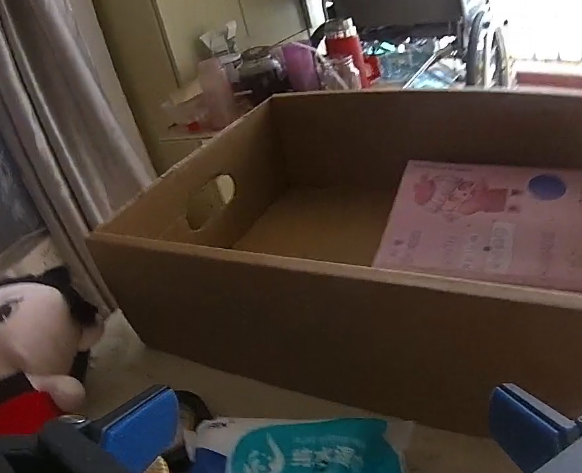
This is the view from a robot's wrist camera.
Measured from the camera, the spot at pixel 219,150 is 46.6 cm away.
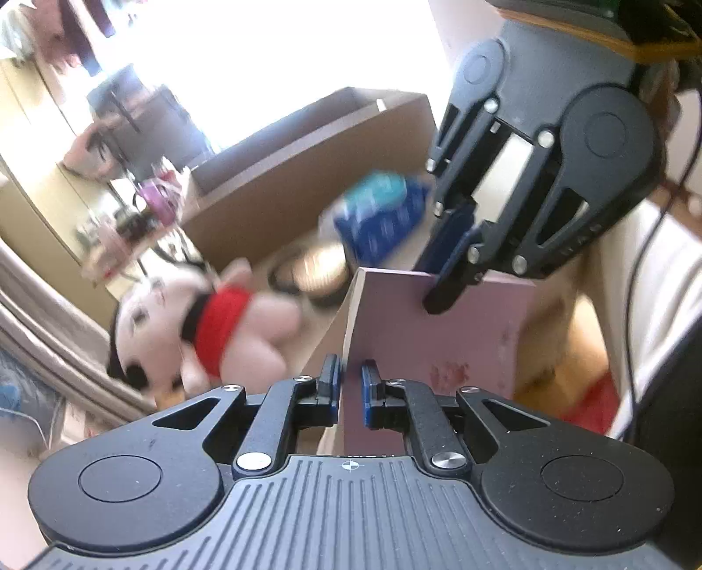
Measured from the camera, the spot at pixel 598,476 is 4.8 cm away.
